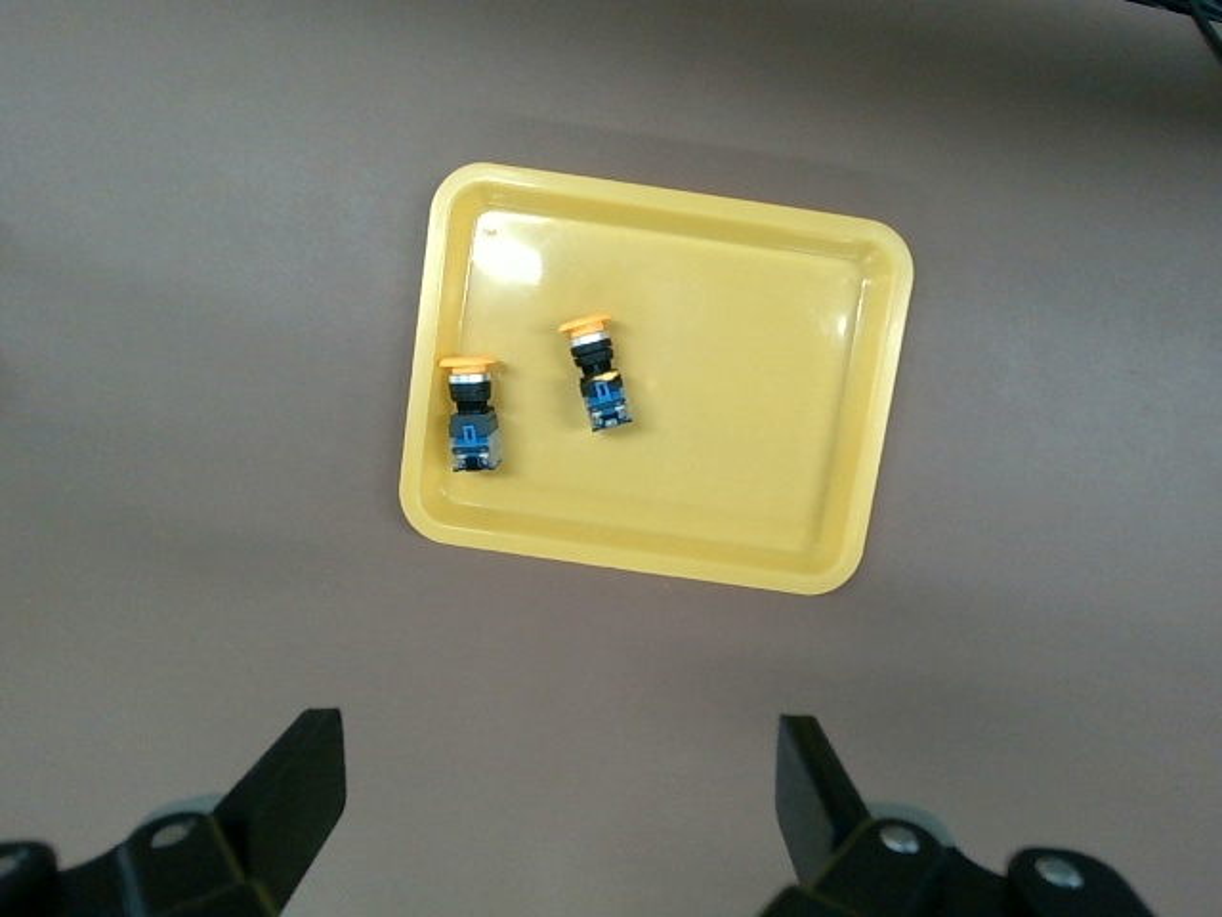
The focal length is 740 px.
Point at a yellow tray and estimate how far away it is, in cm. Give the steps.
Position in the image: (764, 383)
Edges: (414, 345), (888, 414)
Size in the image = sqrt((888 - 414)^2 + (414 - 345)^2) = 479 px
True size: about 33.8 cm
Depth = focal length * true size / size in the image = 740 * 33.8 / 479 = 52.2 cm
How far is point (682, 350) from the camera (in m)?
0.540
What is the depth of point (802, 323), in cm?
53.7
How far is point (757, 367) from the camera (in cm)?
54.1
